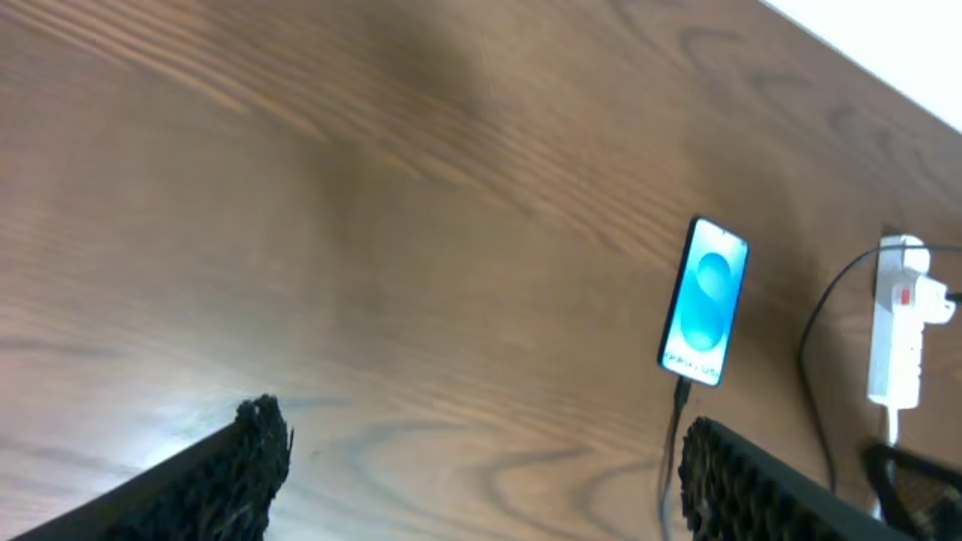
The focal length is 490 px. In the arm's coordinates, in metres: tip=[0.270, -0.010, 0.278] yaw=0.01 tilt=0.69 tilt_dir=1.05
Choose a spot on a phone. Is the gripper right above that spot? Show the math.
Phone: pixel (699, 323)
Where the gripper would land: (335, 360)
Offset right in the picture ≈ 0.346 m
Offset up in the picture ≈ 0.031 m
Picture right, in the arm's axes = (cos(yaw), sin(yaw)) = (cos(0.01), sin(0.01)) = (1.000, 0.010)
Picture up, in the arm's axes = (-sin(yaw), cos(yaw)) = (-0.010, 1.000)
Move = offset right · picture right + offset up · picture up = 0.346 · (1.000, 0.010) + 0.031 · (-0.010, 1.000) = (0.346, 0.034) m
New position = tip + move = (0.270, -0.010) + (0.346, 0.034) = (0.616, 0.024) m
Distance to move = √(0.346² + 0.034²) = 0.348 m
Lined up (within 0.02 m)? 0.348 ≥ 0.02, so no
